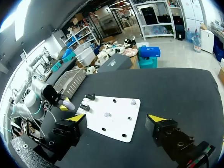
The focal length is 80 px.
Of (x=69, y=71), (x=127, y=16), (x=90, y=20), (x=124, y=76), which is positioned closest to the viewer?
(x=124, y=76)

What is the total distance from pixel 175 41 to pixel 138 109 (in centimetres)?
281.8

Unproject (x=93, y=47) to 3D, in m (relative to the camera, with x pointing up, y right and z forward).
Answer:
(1.642, -0.862, 3.325)

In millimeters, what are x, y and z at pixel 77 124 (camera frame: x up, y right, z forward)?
(-44, -39, 74)

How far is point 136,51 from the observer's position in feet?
3.237

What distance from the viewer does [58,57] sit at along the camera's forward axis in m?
3.495

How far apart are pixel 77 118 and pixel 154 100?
0.848 feet

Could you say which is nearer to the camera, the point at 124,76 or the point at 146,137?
the point at 146,137

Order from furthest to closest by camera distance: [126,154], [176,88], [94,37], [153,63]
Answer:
1. [94,37]
2. [153,63]
3. [176,88]
4. [126,154]

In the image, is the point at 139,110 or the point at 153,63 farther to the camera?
the point at 153,63

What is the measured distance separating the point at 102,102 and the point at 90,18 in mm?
3559

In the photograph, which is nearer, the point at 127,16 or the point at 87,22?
the point at 87,22

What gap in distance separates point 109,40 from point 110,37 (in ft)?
0.539

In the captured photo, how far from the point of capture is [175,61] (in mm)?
1271

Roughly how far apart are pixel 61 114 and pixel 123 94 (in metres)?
0.438

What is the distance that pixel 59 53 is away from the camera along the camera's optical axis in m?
3.465

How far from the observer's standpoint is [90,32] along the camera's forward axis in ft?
9.598

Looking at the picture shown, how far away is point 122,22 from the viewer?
14.980 ft

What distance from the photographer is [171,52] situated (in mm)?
1491

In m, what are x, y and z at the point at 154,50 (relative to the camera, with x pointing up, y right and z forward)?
(0.541, 0.670, 1.070)

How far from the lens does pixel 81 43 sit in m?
3.480

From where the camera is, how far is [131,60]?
93.9cm

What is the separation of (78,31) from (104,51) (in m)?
2.846
